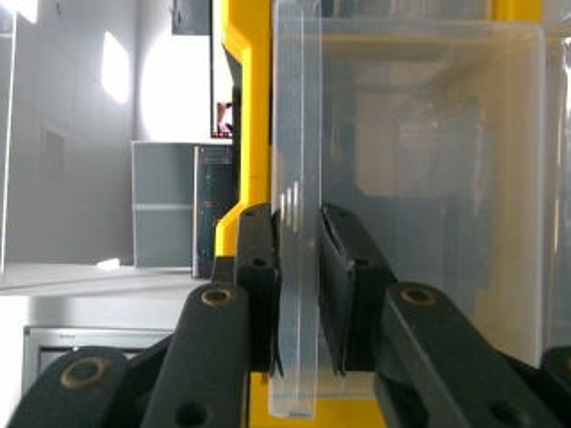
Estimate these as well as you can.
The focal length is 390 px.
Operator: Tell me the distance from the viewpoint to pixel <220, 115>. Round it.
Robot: 6 ft
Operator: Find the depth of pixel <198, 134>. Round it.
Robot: 12 ft
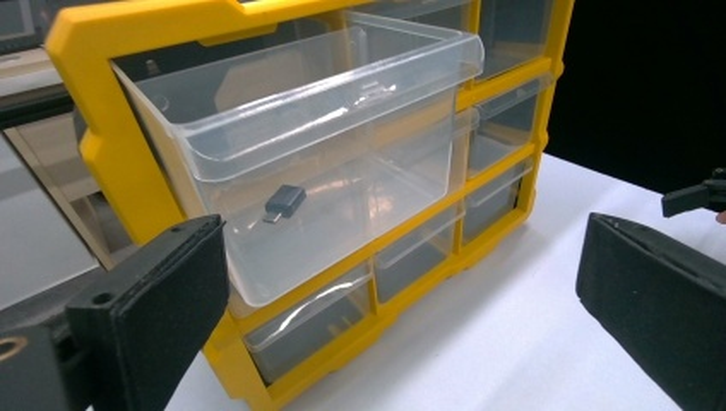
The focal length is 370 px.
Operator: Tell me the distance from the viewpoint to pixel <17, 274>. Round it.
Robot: 4 ft
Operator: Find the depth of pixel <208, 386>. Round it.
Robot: 1 ft
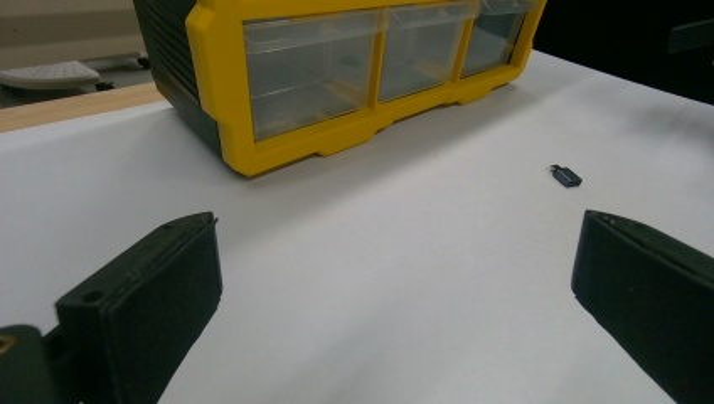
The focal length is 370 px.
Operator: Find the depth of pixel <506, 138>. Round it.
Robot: 1 ft
